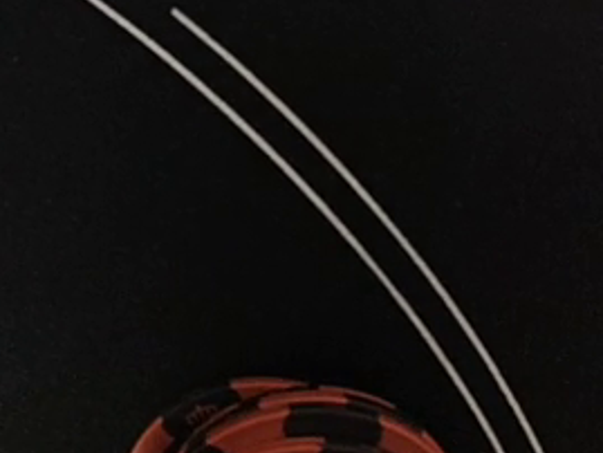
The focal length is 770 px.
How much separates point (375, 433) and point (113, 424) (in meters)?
0.038

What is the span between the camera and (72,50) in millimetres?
99

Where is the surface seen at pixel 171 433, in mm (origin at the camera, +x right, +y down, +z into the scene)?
(-17, 27, 98)

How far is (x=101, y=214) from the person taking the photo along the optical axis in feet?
0.332

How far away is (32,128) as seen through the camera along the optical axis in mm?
100

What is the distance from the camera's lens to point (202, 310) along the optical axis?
0.338ft

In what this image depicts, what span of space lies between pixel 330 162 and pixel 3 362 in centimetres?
5.3

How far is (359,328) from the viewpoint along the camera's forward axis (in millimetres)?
105

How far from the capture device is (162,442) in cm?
9.7

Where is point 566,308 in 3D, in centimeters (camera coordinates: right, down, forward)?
(3.7, 1.2, 10.6)

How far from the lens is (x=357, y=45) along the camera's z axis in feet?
0.331

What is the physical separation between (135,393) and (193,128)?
37 millimetres

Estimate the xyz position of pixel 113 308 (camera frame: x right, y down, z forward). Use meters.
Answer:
(-0.025, 0.011, 0.102)

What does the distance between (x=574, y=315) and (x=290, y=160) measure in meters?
0.046

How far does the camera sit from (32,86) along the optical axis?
99mm

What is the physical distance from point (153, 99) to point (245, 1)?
1.8cm

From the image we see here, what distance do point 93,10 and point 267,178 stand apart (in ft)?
0.107

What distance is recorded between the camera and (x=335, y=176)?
10.2 centimetres
